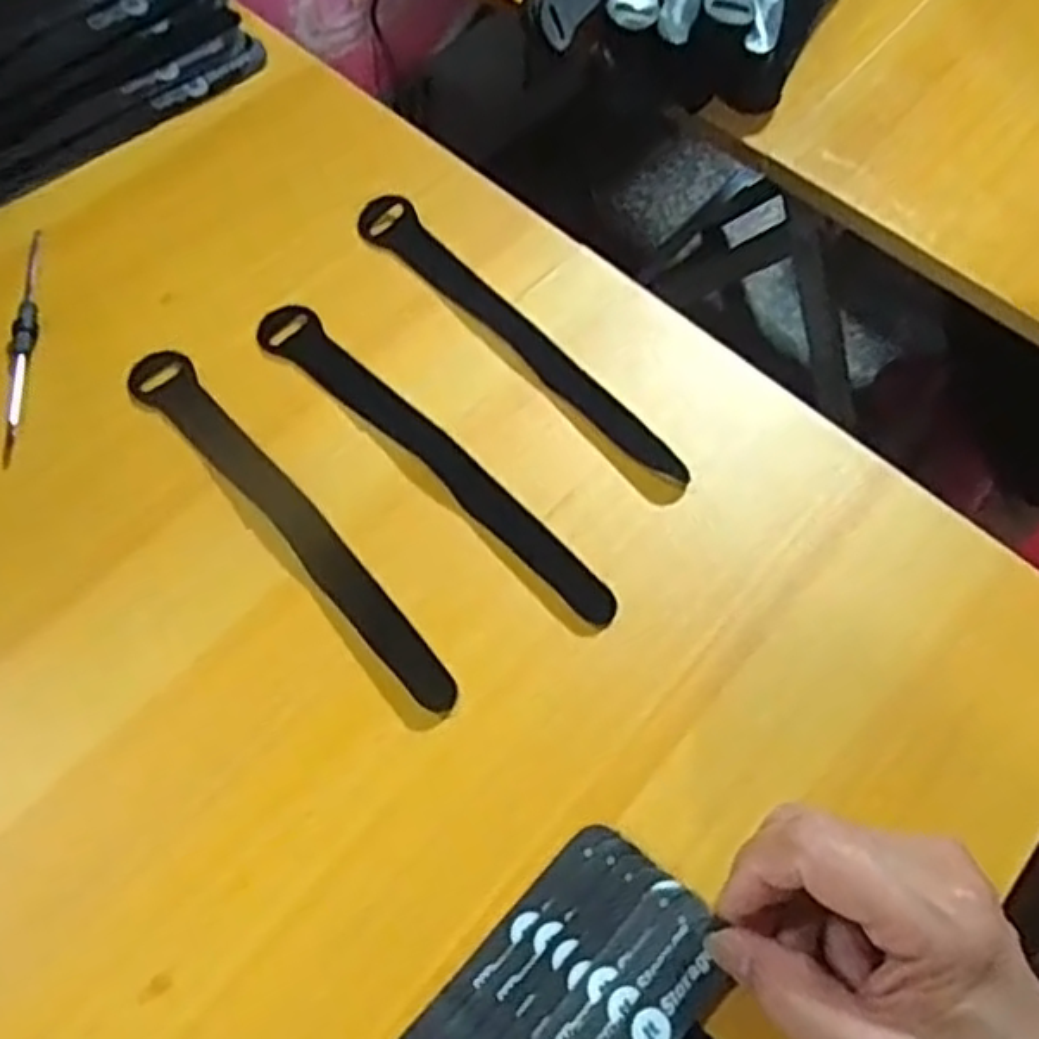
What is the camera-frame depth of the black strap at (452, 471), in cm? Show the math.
Opposite edges: (268, 312), (617, 611)
Physical span parallel to the image plane ≈ 18.8 cm
Span in the image = √((617 - 268)² + (611 - 312)²) = 460 px
Focal length ≈ 990 px
Distance from the camera = focal length × physical span / span in the image = 990 × 18.8 / 460 = 40.5 cm
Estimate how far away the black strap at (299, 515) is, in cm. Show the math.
Opposite edges: (141, 359), (458, 697)
Physical span parallel to the image plane ≈ 18.1 cm
Span in the image = √((458 - 141)² + (697 - 359)²) = 463 px
Distance from the camera = focal length × physical span / span in the image = 990 × 18.1 / 463 = 38.7 cm
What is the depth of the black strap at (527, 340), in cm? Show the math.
Opposite edges: (374, 198), (682, 487)
Physical span parallel to the image plane ≈ 18.5 cm
Span in the image = √((682 - 374)² + (487 - 198)²) = 422 px
Distance from the camera = focal length × physical span / span in the image = 990 × 18.5 / 422 = 43.4 cm
